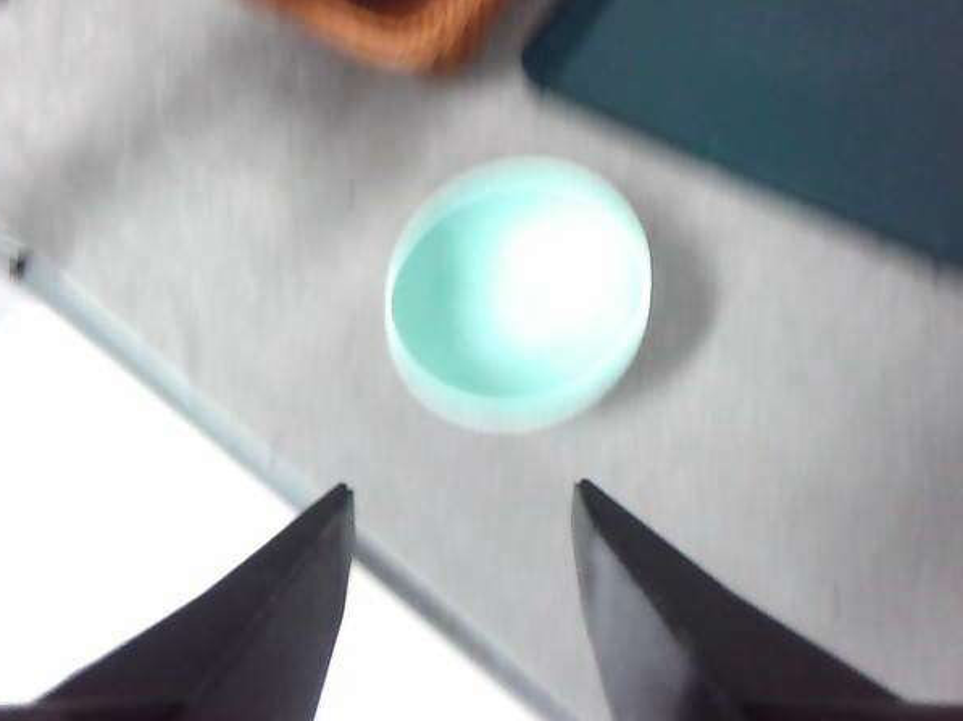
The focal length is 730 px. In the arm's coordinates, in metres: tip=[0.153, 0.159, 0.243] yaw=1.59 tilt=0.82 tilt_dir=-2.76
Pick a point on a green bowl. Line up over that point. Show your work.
Green bowl: at (520, 278)
Where the gripper would land: (640, 582)
Error right in the image ≈ -0.047 m
Error up in the image ≈ 0.149 m
Image right, in the arm's axes = (cos(yaw), sin(yaw)) = (cos(1.59), sin(1.59)) = (-0.019, 1.000)
Image up, in the arm's axes = (-sin(yaw), cos(yaw)) = (-1.000, -0.019)
Move = error right × image right + error up × image up = -0.047 × (-0.019, 1.000) + 0.149 × (-1.000, -0.019) = (-0.148, -0.050) m
Goal = tip + move = (0.153, 0.159) + (-0.148, -0.050) = (0.005, 0.109) m
Length of the move = √((-0.148)² + (-0.050)²) = 0.156 m
Lined up to begin with (within 0.02 m)? 0.156 ≥ 0.02, so no
